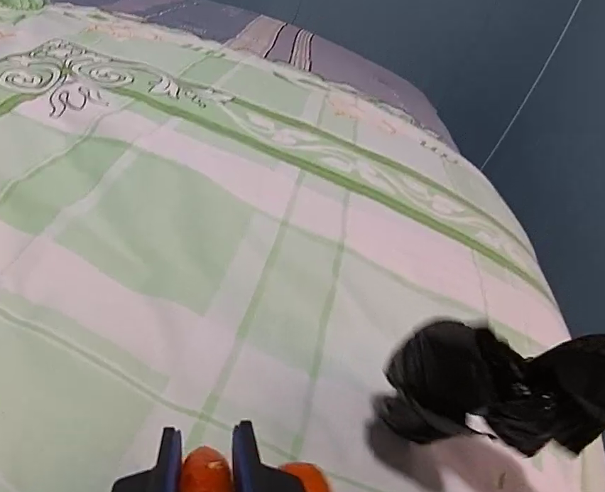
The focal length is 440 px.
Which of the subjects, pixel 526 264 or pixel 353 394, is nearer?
pixel 353 394

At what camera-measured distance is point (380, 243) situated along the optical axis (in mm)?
344

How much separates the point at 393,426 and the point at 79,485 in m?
0.145

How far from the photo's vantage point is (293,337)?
23.3 centimetres

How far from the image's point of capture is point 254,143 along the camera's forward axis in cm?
39.4

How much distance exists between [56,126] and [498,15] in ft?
5.092

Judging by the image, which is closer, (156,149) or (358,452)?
(358,452)

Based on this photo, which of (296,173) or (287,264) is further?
(296,173)

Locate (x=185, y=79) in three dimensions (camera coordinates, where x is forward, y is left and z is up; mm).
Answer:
(464, 122, 194)

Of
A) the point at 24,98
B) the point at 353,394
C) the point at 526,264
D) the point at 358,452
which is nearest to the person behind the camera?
the point at 358,452

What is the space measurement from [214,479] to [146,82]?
0.425 m

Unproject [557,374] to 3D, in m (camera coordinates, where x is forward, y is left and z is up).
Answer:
(0.160, -0.113, -0.047)

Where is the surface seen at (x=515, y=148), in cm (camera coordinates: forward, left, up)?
(143.3, -78.3, 38.0)

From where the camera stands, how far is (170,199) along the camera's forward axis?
27.9 centimetres

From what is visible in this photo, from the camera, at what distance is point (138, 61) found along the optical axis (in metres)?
0.468

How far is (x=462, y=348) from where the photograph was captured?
0.164 m

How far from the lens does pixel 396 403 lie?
191 mm

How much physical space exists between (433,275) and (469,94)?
1.401 metres

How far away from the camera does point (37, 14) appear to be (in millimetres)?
528

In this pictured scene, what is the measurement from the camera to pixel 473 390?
16.0 cm

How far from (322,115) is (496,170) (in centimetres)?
123.5

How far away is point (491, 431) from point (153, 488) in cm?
15.3

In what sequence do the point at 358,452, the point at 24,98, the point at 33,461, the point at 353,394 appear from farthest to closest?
the point at 24,98 → the point at 353,394 → the point at 358,452 → the point at 33,461
